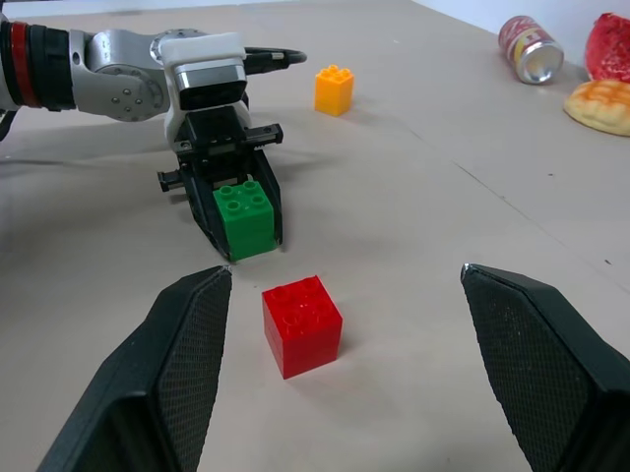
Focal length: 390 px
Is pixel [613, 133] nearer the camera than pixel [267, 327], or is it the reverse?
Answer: Pixel [267, 327]
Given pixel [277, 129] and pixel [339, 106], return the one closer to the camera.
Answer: Pixel [277, 129]
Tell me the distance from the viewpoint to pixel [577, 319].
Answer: About 6.8 cm
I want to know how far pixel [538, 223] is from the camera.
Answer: About 31.1 cm
